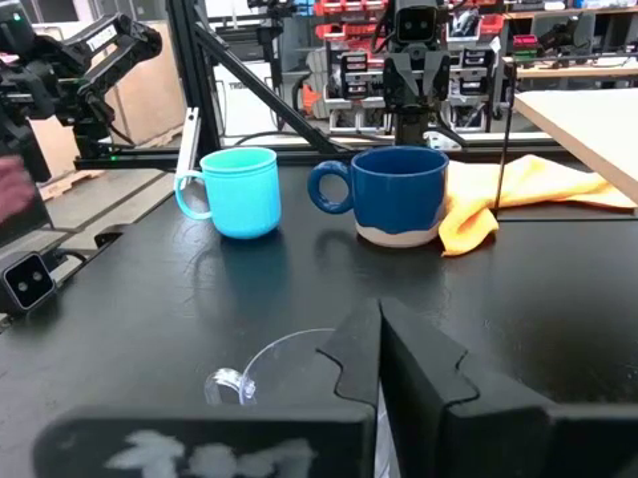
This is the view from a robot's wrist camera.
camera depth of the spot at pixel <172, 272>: 18 in.
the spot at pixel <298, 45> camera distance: 130 in.
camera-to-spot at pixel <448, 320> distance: 14 in.
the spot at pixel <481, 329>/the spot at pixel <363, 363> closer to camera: The spot at pixel <363, 363>.
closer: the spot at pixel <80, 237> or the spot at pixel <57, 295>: The spot at pixel <57, 295>.
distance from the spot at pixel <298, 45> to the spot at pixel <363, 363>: 141 in.
